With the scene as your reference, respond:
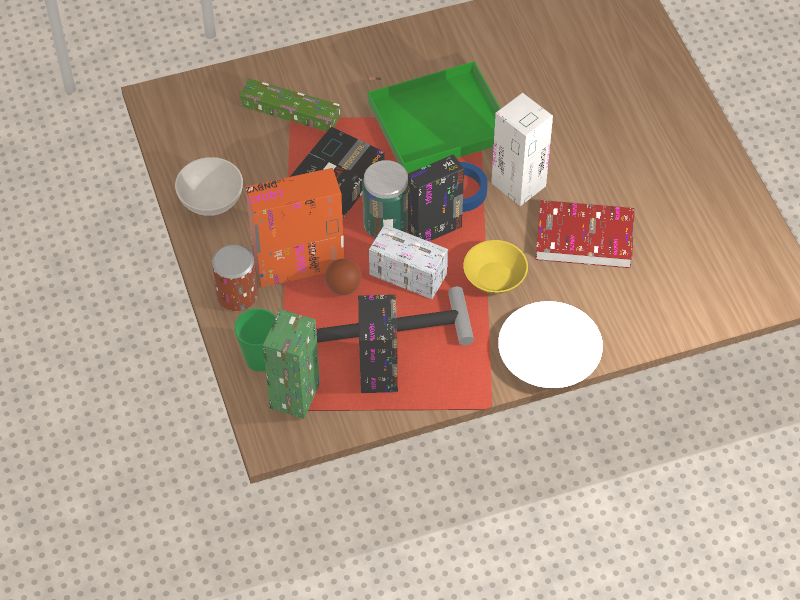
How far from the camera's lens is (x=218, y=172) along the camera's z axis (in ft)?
11.54

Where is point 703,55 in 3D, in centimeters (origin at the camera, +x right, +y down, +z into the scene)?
(75.6, -60.9, 464.8)

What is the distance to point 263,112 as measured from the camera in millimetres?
3624

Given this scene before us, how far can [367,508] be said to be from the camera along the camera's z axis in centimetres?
392.0

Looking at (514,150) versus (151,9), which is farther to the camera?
(151,9)

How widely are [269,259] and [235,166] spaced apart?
0.830ft

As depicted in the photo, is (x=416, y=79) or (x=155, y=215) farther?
(x=155, y=215)

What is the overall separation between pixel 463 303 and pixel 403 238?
0.16 meters

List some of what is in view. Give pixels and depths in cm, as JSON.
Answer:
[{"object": "tray", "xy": [436, 116], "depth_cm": 361.6}]

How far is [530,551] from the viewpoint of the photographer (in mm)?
3861

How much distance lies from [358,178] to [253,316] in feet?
1.26

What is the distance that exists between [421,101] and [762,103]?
1.25 metres

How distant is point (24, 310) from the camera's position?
4.21 m

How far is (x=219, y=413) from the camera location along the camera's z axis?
405.5 cm

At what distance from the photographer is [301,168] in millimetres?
3492

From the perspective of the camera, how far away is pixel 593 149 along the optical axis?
3575 mm

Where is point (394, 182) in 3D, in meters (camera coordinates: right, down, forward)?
(-0.010, -0.211, 3.349)

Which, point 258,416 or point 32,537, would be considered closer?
point 258,416
